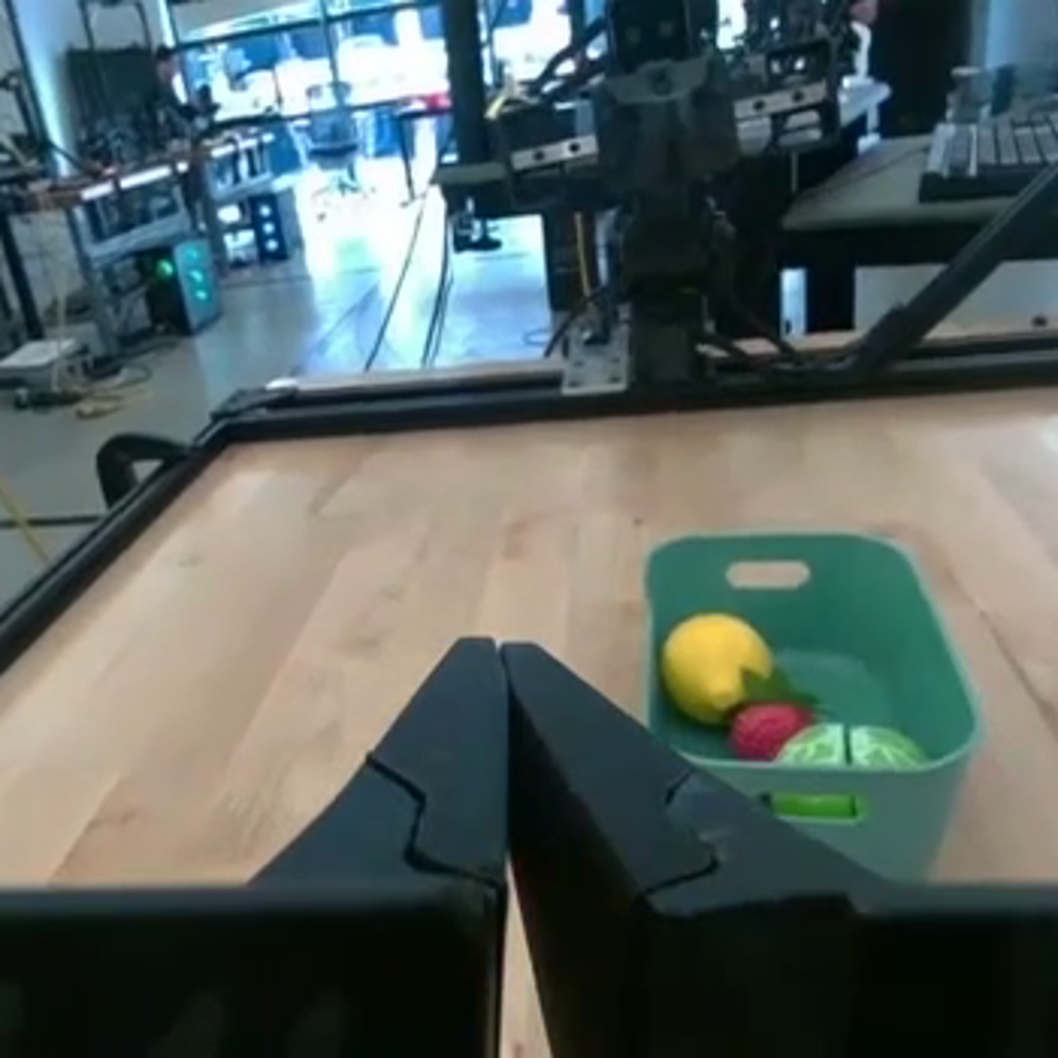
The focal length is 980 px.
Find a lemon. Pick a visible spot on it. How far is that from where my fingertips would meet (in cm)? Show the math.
Where the fingertips would meet: pixel (509, 695), depth ≈ 11.0 cm
Lemon: pixel (717, 660), depth ≈ 37.0 cm
Ahead = object depth - fingertip depth = 37.0 - 11.0 = 26.0 cm
Right of the fingertips ≈ 10.3 cm
Down from the fingertips ≈ 3.3 cm
Total distance = √(ahead² + right² + down²) = √(26.0² + 10.3² + 3.3²) = 28.2 cm
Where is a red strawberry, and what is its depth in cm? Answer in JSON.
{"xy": [769, 723], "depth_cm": 34.5}
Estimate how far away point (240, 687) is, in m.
0.473
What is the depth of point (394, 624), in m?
0.506
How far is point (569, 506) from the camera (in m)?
0.601
